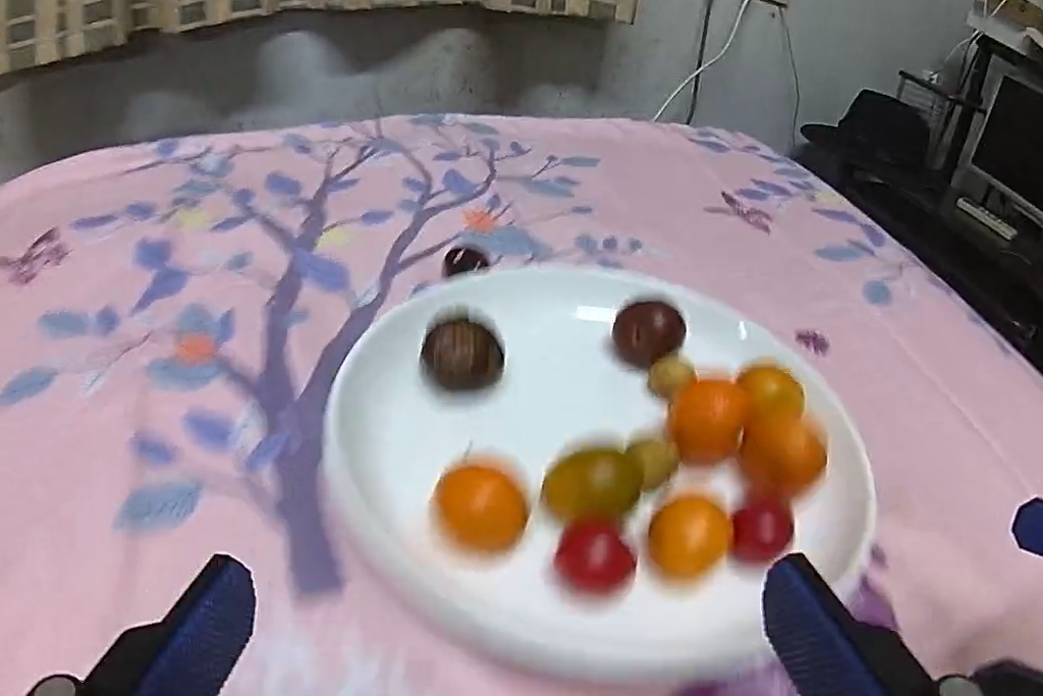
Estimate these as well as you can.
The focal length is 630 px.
With the camera looking straight north, which compass direction, east or west, leads from the dark brown fruit at (462, 353) toward the blurred orange at (783, 452)?
East

If crop_x is updated from the dark brown fruit at (462, 353)'s center x to the blurred orange at (783, 452)'s center x, does the crop move toward the left or right?
Right

